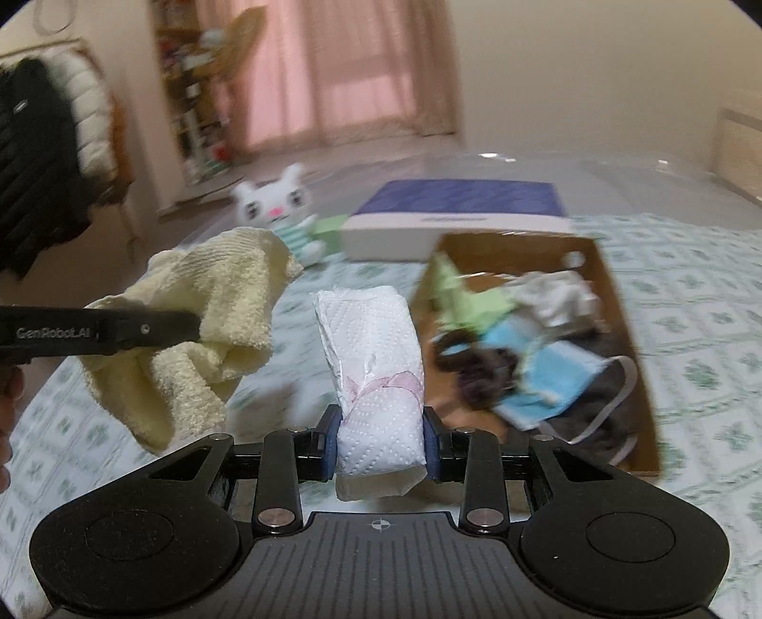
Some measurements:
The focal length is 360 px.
A gripper closing on the white tissue pack needs an opening of about 0.04 m.
The vector from the white plush rabbit at column 281, row 209 to the open brown cardboard box at column 608, row 295 has a length of 0.48 m.
Of the white plush rabbit and the open brown cardboard box, the one farther from the camera is the white plush rabbit.
